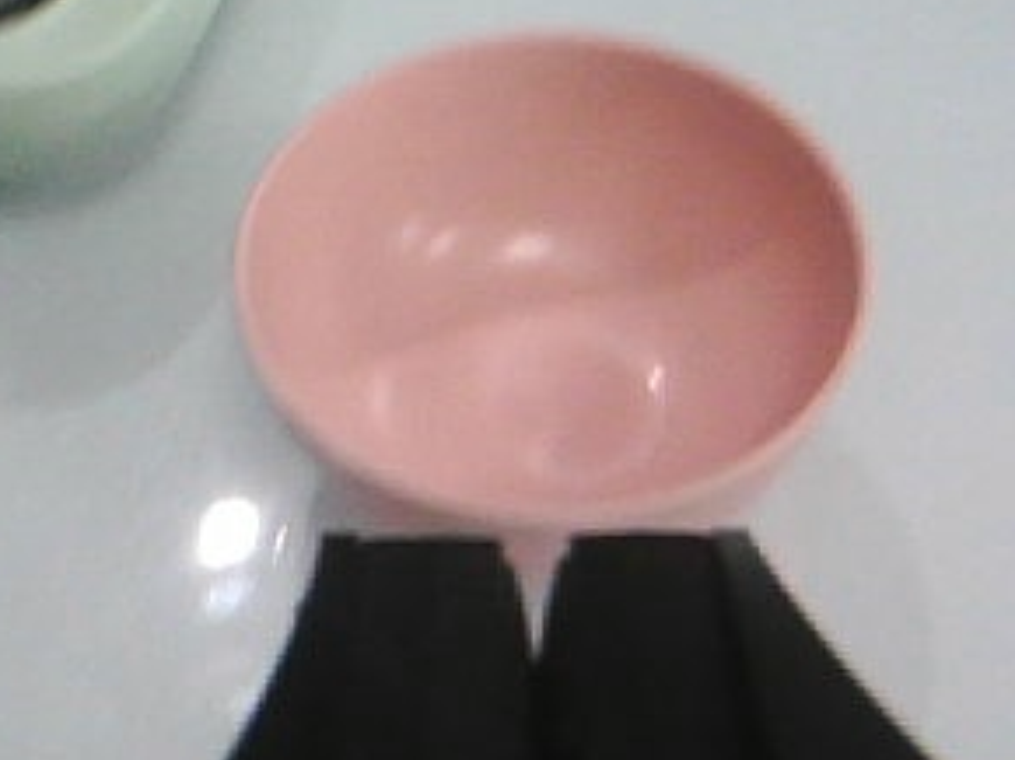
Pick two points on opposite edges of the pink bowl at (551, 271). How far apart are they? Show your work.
Actual size ≈ 13.1 cm
Opposite edges: (239, 283), (862, 283)
Apparent size = 862 - 239 = 623 px
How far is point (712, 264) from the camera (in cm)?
39.9
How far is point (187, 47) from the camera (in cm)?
43.6
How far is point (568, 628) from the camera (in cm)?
10.0
